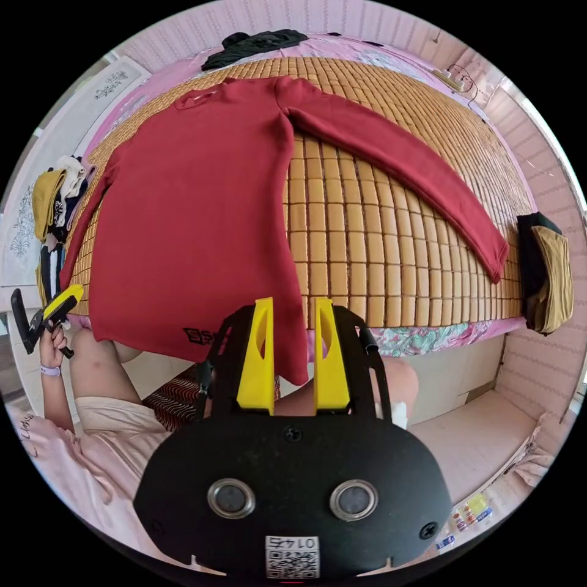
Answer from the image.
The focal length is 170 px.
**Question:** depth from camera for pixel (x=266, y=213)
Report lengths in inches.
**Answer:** Approximately 8.3 in.

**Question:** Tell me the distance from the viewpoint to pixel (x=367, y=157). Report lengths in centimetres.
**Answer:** Estimated at 20.2 cm.

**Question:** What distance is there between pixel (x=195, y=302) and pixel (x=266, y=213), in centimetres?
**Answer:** Looks like 16.1 cm.

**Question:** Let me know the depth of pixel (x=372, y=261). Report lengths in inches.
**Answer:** 8.3 in, roughly.

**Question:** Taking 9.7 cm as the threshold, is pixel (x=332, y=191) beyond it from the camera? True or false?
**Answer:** true

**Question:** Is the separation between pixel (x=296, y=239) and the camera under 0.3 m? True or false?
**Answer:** true

